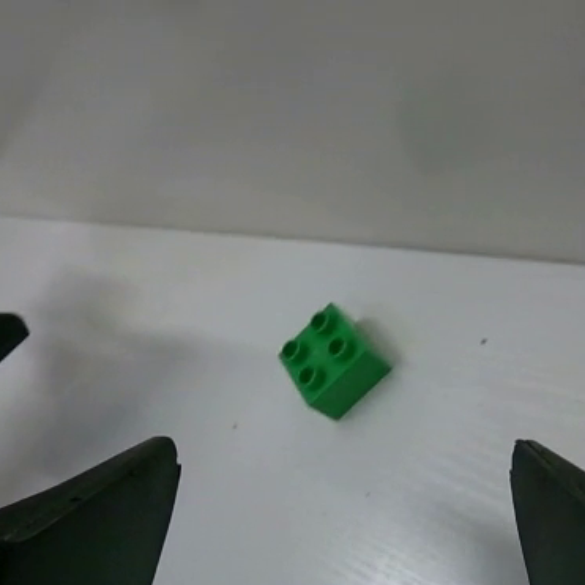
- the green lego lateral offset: 7 millimeters to the left.
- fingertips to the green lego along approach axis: 72 millimeters.
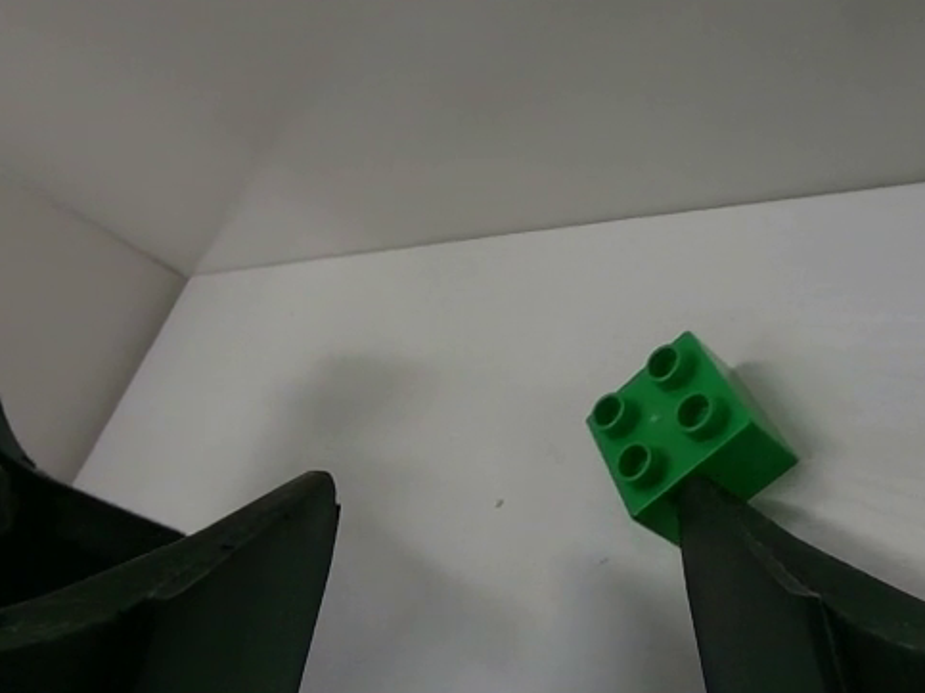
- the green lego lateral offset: 34 millimeters to the right.
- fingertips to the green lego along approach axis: 10 millimeters.
